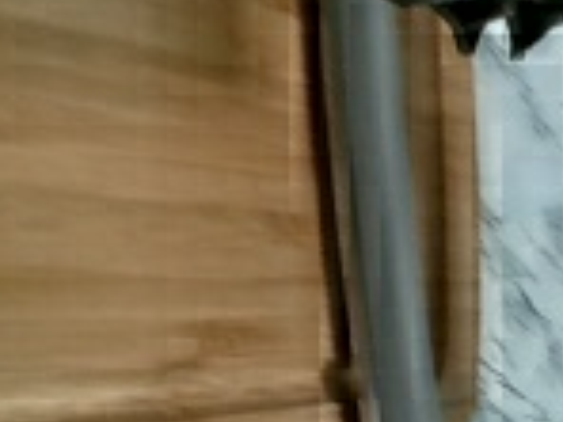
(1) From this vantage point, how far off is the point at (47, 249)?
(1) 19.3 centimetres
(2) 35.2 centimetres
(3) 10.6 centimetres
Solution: (1) 19.3 centimetres
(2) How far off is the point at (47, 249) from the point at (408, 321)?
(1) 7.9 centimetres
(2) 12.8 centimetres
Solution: (1) 7.9 centimetres
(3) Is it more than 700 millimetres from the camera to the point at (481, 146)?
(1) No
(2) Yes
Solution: (1) No
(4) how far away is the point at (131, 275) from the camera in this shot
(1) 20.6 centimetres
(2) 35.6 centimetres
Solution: (1) 20.6 centimetres
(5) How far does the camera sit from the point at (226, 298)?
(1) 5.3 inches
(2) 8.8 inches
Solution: (2) 8.8 inches
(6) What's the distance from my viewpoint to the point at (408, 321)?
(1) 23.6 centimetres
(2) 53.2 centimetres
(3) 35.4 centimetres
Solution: (1) 23.6 centimetres
